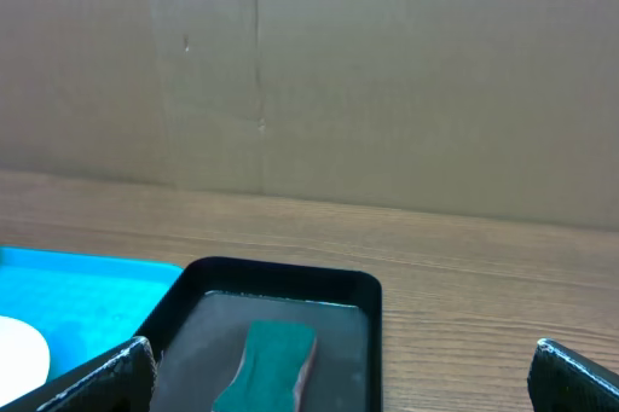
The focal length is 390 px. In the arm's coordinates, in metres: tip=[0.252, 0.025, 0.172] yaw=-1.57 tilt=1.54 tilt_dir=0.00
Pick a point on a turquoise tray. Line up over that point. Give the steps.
Turquoise tray: at (84, 296)
Where the gripper would land: below the picture
Offset right in the picture ≈ -0.241 m
Offset up in the picture ≈ 0.234 m
Picture right, in the arm's axes = (cos(yaw), sin(yaw)) = (cos(-1.57), sin(-1.57)) = (0.001, -1.000)
Picture up, in the arm's axes = (-sin(yaw), cos(yaw)) = (1.000, 0.001)
Move = offset right × picture right + offset up × picture up = -0.241 × (0.001, -1.000) + 0.234 × (1.000, 0.001) = (0.234, 0.241) m
Goal = tip + move = (0.252, 0.025) + (0.234, 0.241) = (0.486, 0.266) m
Distance to move = √(0.234² + 0.241²) = 0.336 m
Lined up to begin with (within 0.02 m)? 0.336 ≥ 0.02, so no
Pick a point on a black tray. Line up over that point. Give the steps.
Black tray: at (220, 279)
Where the gripper would land: below the picture
Offset right in the picture ≈ -0.111 m
Offset up in the picture ≈ 0.254 m
Picture right, in the arm's axes = (cos(yaw), sin(yaw)) = (cos(-1.57), sin(-1.57)) = (0.001, -1.000)
Picture up, in the arm's axes = (-sin(yaw), cos(yaw)) = (1.000, 0.001)
Move = offset right × picture right + offset up × picture up = -0.111 × (0.001, -1.000) + 0.254 × (1.000, 0.001) = (0.254, 0.111) m
Goal = tip + move = (0.252, 0.025) + (0.254, 0.111) = (0.506, 0.136) m
Distance to move = √(0.254² + 0.111²) = 0.277 m
Lined up to begin with (within 0.02 m)? 0.277 ≥ 0.02, so no
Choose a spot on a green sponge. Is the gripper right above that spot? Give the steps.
Green sponge: at (259, 398)
Where the gripper would land: below the picture
Offset right in the picture ≈ -0.044 m
Offset up in the picture ≈ 0.108 m
Picture right, in the arm's axes = (cos(yaw), sin(yaw)) = (cos(-1.57), sin(-1.57)) = (0.001, -1.000)
Picture up, in the arm's axes = (-sin(yaw), cos(yaw)) = (1.000, 0.001)
Move = offset right × picture right + offset up × picture up = -0.044 × (0.001, -1.000) + 0.108 × (1.000, 0.001) = (0.108, 0.044) m
Goal = tip + move = (0.252, 0.025) + (0.108, 0.044) = (0.360, 0.069) m
Distance to move = √(0.108² + 0.044²) = 0.117 m
Lined up (within 0.02 m)? 0.117 ≥ 0.02, so no
